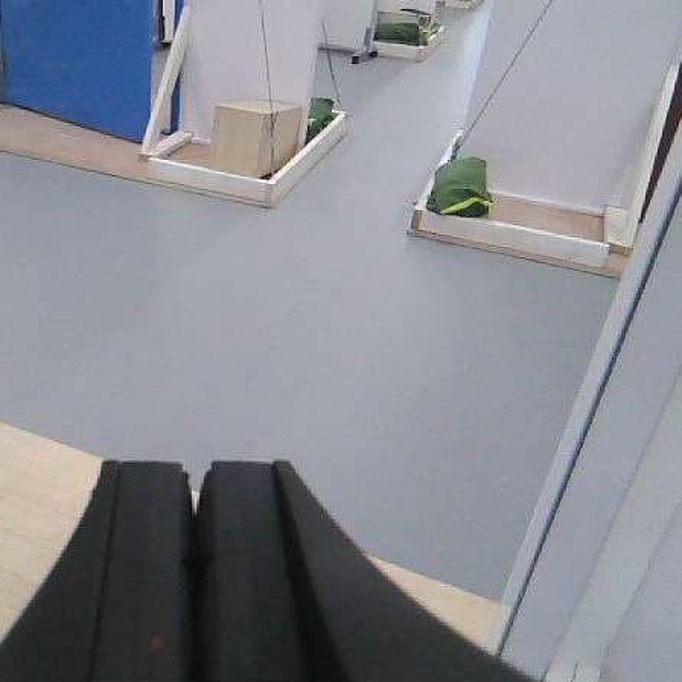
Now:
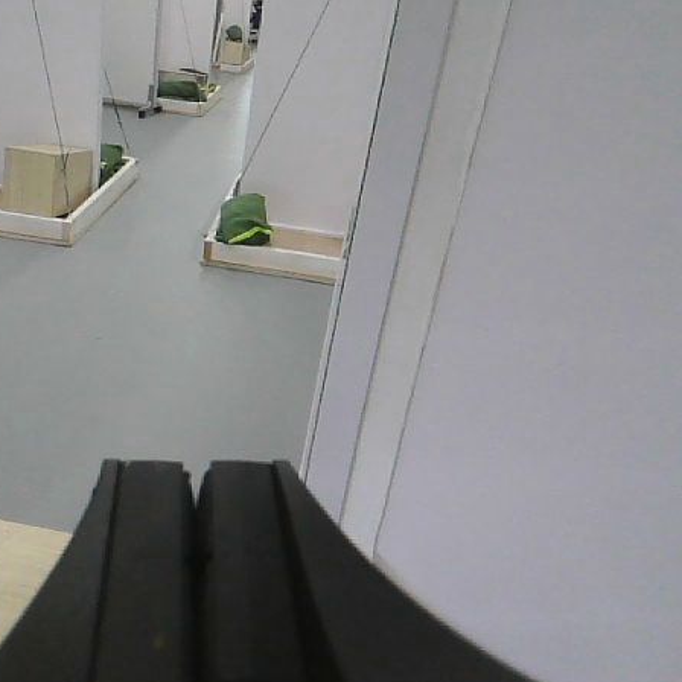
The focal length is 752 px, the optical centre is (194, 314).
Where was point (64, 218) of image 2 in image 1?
[267, 179]
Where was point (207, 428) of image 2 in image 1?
[403, 419]
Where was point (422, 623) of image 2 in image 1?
on the gripper
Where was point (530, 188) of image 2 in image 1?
out of view
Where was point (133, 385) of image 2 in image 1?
[327, 364]
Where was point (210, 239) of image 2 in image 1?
[420, 208]
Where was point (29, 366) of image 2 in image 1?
[226, 334]
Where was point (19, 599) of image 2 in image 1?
hidden
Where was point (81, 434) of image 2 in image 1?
[272, 411]
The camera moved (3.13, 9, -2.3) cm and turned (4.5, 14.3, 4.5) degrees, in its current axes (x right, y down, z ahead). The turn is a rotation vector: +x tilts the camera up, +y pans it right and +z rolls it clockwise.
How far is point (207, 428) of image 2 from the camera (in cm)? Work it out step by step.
In image 1: (403, 419)
Lens distortion: small
Without the rotation = (403, 419) rotated by (-4.5, -14.3, -4.5) degrees = (221, 466)
Disparity in y = 466 − 428 = 38 px
Pixels from centre = 466 − 314 = 152 px
Depth = (focal length × move down − pixels from centre × move ahead) / disparity = (752 × 9 − 152 × (-2.3)) / 38 = (6768 − (-349.6)) / 38 = 7117.6 / 38 = 187.3 cm
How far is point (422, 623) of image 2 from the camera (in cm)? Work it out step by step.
In image 1: it moves with the camera, so can't triangulate
Estimated depth ≈ 7.5 cm
